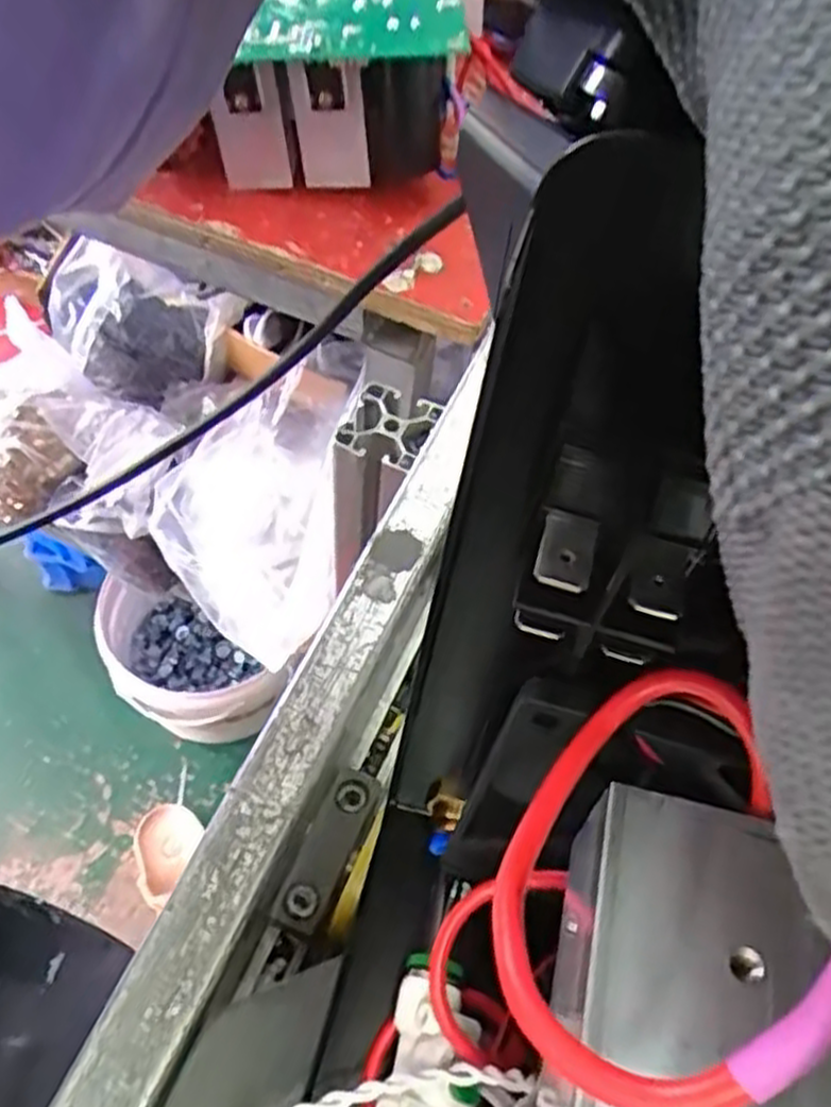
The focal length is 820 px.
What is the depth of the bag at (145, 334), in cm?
74.1
